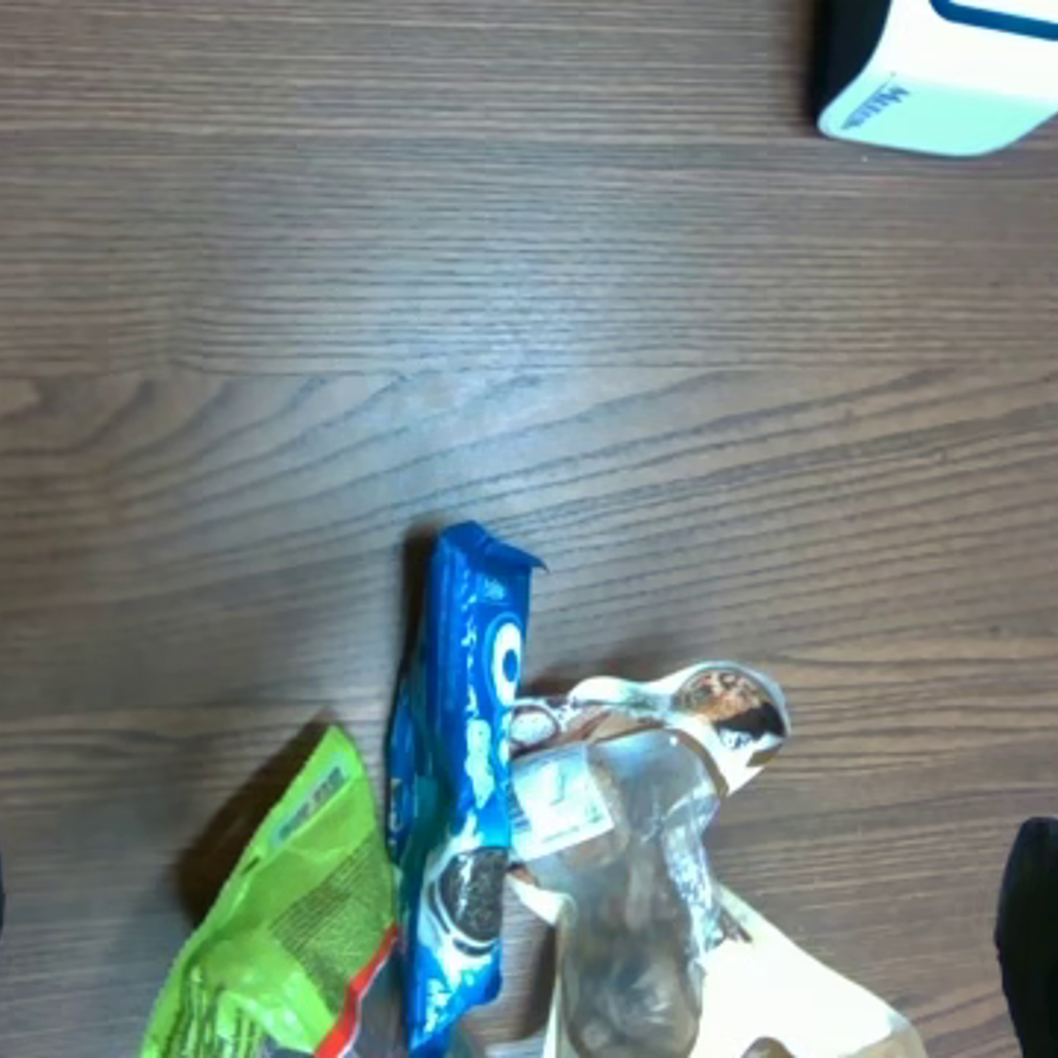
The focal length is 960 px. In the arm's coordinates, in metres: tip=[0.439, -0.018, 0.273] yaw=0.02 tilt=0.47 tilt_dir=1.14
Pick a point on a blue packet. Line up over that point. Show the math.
Blue packet: at (448, 750)
Going straight down, the gripper lands at: (327, 591)
Error right in the picture ≈ 0.040 m
Error up in the picture ≈ -0.052 m
Picture right, in the arm's axes = (cos(yaw), sin(yaw)) = (cos(0.02), sin(0.02)) = (1.000, 0.020)
Picture up, in the arm's axes = (-sin(yaw), cos(yaw)) = (-0.020, 1.000)
Move = error right * picture right + error up * picture up = 0.040 * (1.000, 0.020) + (-0.052) * (-0.020, 1.000) = (0.041, -0.051) m
New position = tip + move = (0.439, -0.018) + (0.041, -0.051) = (0.480, -0.069) m
Distance to move = sqrt(0.041^2 + (-0.051)^2) = 0.065 m
Lined up already (within 0.02 m)? 0.065 >= 0.02, so no
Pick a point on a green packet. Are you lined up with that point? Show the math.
Green packet: at (286, 971)
Going straight down, the gripper lands at: (327, 591)
Error right in the picture ≈ -0.016 m
Error up in the picture ≈ -0.116 m
Picture right, in the arm's axes = (cos(yaw), sin(yaw)) = (cos(0.02), sin(0.02)) = (1.000, 0.020)
Picture up, in the arm's axes = (-sin(yaw), cos(yaw)) = (-0.020, 1.000)
Move = error right * picture right + error up * picture up = -0.016 * (1.000, 0.020) + (-0.116) * (-0.020, 1.000) = (-0.014, -0.116) m
New position = tip + move = (0.439, -0.018) + (-0.014, -0.116) = (0.425, -0.134) m
Distance to move = sqrt((-0.014)^2 + (-0.116)^2) = 0.117 m
Lined up (within 0.02 m)? 0.117 >= 0.02, so no
